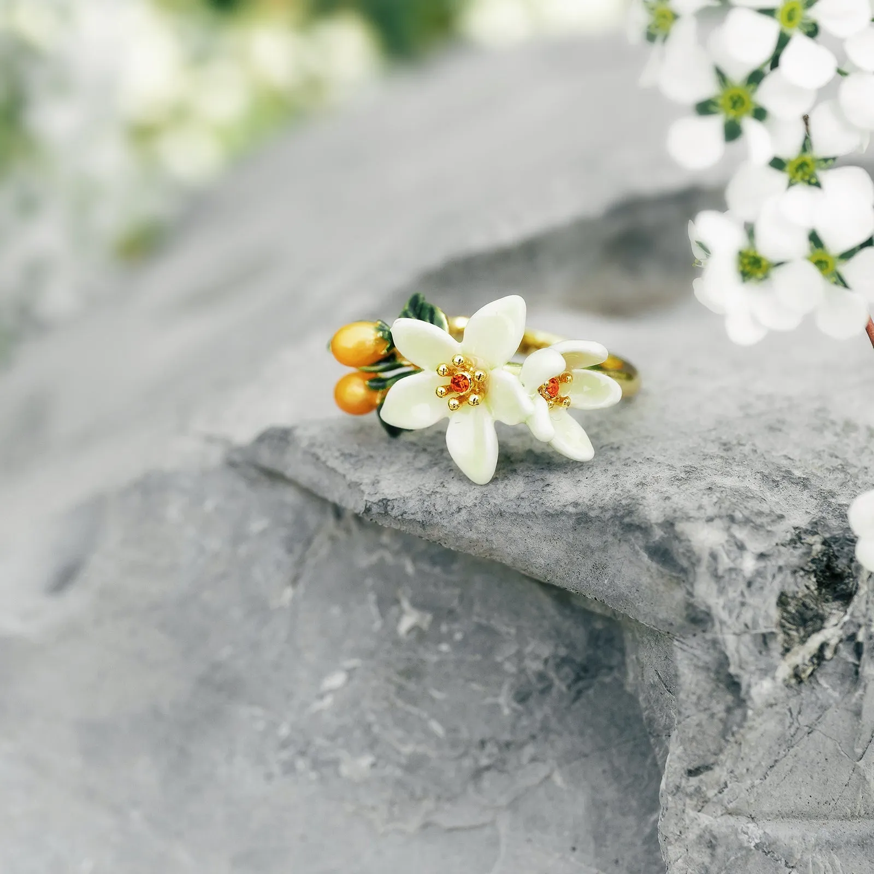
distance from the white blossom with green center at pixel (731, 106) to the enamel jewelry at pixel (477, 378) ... 3.0 cm
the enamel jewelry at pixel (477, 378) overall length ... 2.5 cm
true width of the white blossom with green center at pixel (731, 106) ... 1.0 cm
